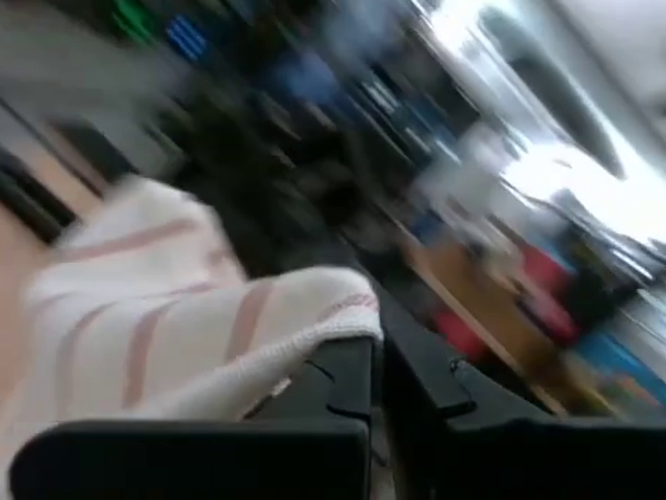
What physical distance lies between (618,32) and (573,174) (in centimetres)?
122.5

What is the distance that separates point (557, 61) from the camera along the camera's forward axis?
162.64 inches

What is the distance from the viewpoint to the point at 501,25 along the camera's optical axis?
4.218 meters

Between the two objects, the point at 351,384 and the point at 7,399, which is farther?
the point at 7,399

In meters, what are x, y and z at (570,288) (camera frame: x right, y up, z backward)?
(1.392, -0.224, -2.629)

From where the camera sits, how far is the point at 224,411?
0.094 m

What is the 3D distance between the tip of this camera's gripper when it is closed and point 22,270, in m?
0.578

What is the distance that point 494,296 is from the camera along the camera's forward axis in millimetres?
2550

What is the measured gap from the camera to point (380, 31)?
436.5cm

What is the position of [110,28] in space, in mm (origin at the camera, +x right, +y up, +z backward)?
(-2217, 2201, -4428)

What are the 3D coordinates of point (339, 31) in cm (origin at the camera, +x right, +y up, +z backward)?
(5.9, 213.0, -438.5)

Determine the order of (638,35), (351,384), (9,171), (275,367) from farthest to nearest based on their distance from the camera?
(638,35), (9,171), (275,367), (351,384)

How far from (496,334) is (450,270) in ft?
1.415

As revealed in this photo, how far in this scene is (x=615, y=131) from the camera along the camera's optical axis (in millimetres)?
3996

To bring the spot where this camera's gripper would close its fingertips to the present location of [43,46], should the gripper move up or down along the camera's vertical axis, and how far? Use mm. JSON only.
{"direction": "up", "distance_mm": 1590}

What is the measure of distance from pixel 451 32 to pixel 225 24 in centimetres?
220.1

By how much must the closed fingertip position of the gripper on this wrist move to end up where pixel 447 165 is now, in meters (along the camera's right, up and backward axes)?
(1.072, 0.812, -4.158)

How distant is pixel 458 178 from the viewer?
415.3 centimetres

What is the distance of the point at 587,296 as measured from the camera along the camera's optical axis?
2633 mm

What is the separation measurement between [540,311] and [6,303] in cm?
263.4

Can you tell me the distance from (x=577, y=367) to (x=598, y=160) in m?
2.373

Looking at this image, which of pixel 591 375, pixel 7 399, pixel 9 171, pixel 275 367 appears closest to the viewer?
pixel 275 367

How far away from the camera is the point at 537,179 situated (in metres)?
4.210

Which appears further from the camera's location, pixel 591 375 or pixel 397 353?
pixel 591 375

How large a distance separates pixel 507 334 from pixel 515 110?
2.611 m

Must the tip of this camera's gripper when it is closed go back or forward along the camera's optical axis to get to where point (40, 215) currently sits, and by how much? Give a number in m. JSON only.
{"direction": "forward", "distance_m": 0.504}

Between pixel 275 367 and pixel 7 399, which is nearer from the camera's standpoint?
pixel 275 367
